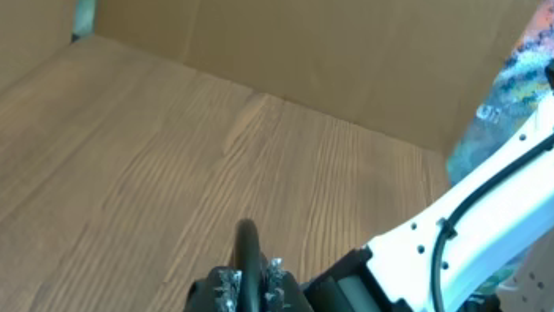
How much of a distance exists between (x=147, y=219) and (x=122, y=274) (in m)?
0.10

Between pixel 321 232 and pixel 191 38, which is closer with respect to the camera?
pixel 321 232

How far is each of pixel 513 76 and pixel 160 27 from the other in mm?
713

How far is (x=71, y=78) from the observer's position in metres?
0.92

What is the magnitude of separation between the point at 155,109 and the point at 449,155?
2.036 feet

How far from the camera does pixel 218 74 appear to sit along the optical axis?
3.541 ft

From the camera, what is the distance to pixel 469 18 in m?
0.94

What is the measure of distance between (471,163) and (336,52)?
1.280ft

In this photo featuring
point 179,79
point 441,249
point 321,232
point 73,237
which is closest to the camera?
point 441,249

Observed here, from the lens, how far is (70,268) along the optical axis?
613 millimetres

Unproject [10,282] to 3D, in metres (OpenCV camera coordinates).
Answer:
(-0.299, 0.141, 0.575)

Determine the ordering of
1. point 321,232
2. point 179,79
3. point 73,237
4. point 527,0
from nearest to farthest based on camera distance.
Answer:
point 73,237 → point 321,232 → point 527,0 → point 179,79

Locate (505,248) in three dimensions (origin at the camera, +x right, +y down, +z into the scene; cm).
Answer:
(15.3, 6.1, 35.5)

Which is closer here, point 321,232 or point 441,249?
point 441,249

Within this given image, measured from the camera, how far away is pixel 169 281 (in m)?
0.64

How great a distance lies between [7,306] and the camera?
55.2cm

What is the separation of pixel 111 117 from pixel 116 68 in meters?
0.17

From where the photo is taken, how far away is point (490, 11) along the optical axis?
36.58 inches

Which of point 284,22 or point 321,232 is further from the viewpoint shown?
point 284,22

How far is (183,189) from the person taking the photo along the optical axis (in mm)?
779

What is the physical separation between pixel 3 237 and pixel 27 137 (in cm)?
20.2

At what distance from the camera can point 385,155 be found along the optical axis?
1.03 meters

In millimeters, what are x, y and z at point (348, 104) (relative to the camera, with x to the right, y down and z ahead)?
(147, -109, 1075)
